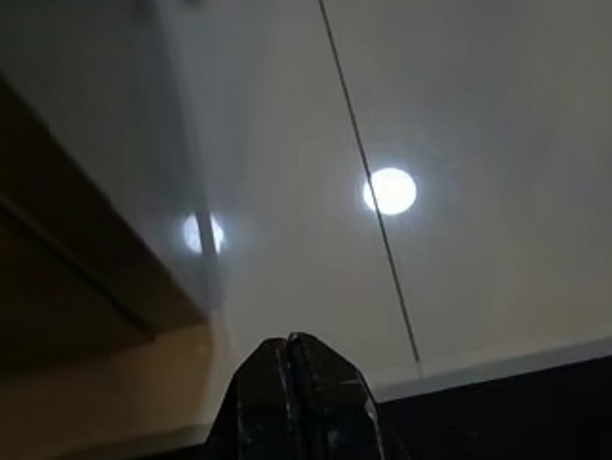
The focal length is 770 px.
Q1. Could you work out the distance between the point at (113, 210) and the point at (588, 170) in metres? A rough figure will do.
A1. The distance from the point at (113, 210) to the point at (588, 170) is 0.58 m.

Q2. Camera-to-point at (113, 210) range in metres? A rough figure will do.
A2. The estimated depth of the point at (113, 210) from the camera is 0.48 m.

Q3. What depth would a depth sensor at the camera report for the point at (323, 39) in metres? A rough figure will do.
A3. From the lens, the point at (323, 39) is about 0.94 m away.

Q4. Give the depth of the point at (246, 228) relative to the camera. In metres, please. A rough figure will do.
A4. The point at (246, 228) sits 0.87 m from the camera.

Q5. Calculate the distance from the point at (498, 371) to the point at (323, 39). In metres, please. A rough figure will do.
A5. The direct distance between the point at (498, 371) and the point at (323, 39) works out to 0.44 m.

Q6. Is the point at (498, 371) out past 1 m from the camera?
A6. No

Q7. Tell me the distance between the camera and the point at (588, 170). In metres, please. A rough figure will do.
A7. The camera sees the point at (588, 170) at a depth of 0.87 m.

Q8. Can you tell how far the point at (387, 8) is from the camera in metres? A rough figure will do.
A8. The distance from the camera to the point at (387, 8) is 0.94 m.

